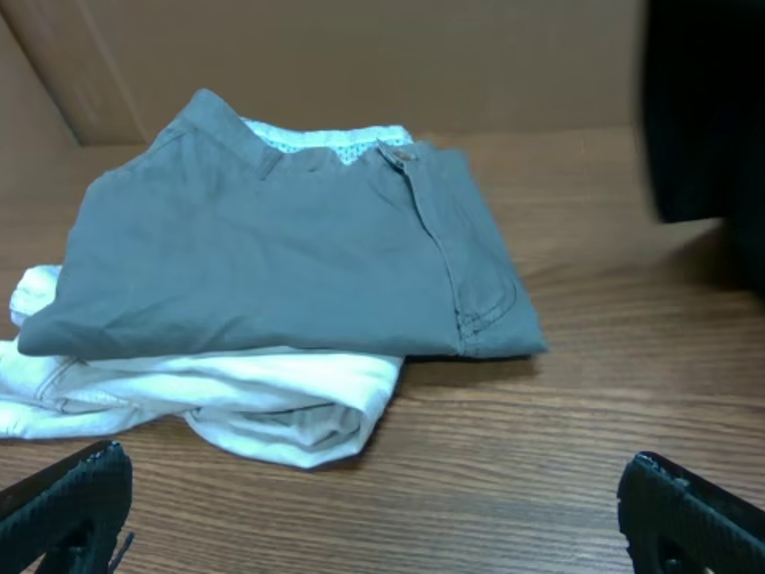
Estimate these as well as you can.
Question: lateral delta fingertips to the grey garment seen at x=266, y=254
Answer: Left 6.9 cm.

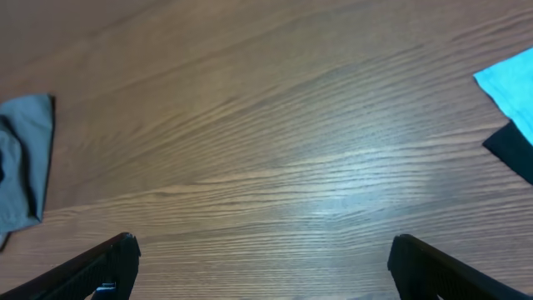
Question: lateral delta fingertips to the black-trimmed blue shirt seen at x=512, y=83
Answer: Right 27.1 cm.

